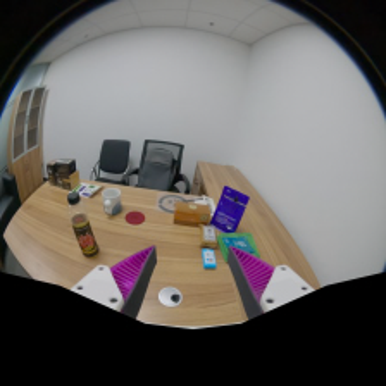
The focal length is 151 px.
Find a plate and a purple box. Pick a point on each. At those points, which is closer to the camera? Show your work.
Plate: at (168, 202), depth ~ 78.4 cm
Purple box: at (231, 210), depth ~ 63.6 cm
Compare the depths: 63.6 < 78.4
Answer: purple box
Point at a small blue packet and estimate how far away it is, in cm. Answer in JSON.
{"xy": [209, 259], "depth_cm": 48.5}
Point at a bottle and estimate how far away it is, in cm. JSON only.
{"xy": [83, 237], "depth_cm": 33.9}
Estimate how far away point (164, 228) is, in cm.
61.0
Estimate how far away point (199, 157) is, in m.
1.89
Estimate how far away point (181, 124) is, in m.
1.68
